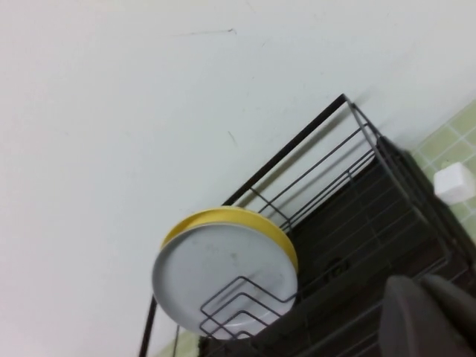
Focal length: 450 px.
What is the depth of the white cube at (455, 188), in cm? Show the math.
Physical size ≈ 4.5 cm
Opposite edges: (445, 168), (462, 201)
Size in the image = √((462 - 445)² + (201 - 168)²) = 37 px
Depth = focal length · physical size / size in the image = 450 · 4.5 / 37 = 54.7 cm
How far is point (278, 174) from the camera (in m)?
0.721
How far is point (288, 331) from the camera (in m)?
0.590
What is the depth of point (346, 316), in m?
0.533
